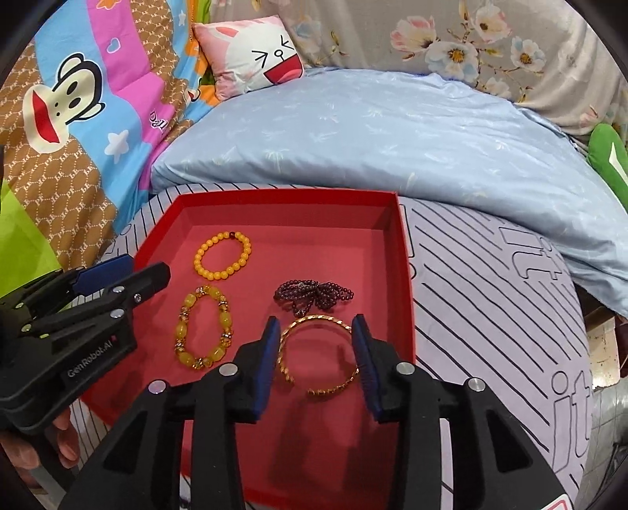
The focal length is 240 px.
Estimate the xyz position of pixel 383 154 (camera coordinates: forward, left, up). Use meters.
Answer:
(0.291, -0.091, 0.145)

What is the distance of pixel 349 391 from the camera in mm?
152

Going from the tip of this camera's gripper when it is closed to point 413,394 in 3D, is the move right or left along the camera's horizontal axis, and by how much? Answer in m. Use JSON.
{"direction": "right", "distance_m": 0.029}

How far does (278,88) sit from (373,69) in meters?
0.433

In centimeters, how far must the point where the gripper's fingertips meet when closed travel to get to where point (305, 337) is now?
5.8

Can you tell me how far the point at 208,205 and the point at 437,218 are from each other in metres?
0.262

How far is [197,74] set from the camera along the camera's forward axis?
50.1 centimetres

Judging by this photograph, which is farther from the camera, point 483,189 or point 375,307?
point 483,189

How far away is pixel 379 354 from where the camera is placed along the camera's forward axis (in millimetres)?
86

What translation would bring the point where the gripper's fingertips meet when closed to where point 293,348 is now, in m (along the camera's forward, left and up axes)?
(0.049, 0.018, -0.028)

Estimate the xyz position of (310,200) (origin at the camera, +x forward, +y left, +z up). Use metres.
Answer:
(0.231, 0.005, 0.062)

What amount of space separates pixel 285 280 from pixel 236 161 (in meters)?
0.214

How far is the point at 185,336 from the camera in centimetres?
18.6

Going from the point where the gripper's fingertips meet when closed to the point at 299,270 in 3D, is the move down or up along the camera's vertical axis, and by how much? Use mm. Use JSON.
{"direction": "up", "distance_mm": 31}

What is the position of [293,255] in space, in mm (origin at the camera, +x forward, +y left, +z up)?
(236, 21, 8)

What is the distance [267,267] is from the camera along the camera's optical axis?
229 mm

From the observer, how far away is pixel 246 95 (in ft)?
2.038

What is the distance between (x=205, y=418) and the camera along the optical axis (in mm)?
51

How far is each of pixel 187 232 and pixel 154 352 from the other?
152mm

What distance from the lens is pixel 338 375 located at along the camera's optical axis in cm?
16.2

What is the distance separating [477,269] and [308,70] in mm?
970

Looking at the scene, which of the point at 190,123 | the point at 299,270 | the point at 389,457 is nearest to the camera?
the point at 389,457

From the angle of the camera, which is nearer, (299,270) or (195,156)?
(299,270)

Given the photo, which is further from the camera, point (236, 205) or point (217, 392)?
point (236, 205)

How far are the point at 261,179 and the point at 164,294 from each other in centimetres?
20.1

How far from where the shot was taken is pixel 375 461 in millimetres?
118

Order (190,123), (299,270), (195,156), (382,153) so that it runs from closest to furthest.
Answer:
(299,270)
(382,153)
(195,156)
(190,123)
